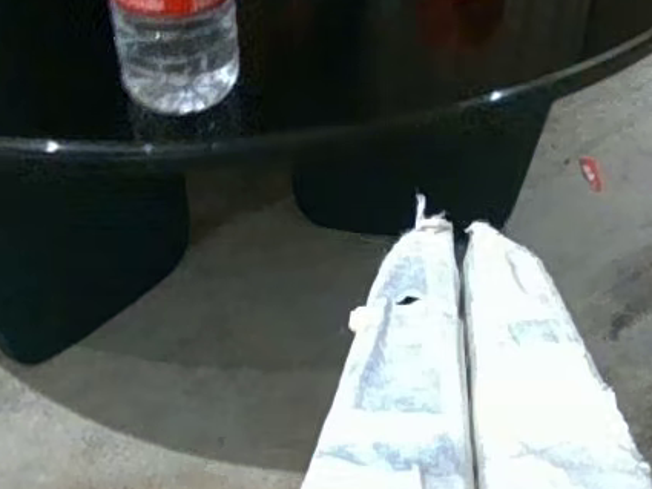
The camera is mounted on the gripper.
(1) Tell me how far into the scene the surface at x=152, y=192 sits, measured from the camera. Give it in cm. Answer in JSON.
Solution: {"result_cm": 100.3}
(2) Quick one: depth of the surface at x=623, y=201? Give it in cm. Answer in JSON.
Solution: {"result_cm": 119.2}
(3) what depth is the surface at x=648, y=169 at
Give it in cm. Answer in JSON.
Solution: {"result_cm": 124.0}
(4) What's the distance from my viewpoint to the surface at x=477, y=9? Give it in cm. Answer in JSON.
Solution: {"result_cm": 65.5}
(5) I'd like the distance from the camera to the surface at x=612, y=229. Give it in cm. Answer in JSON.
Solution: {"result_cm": 115.2}
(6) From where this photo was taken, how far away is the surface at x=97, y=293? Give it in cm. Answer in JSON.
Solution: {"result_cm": 100.8}
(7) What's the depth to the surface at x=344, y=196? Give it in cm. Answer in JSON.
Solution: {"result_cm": 111.8}
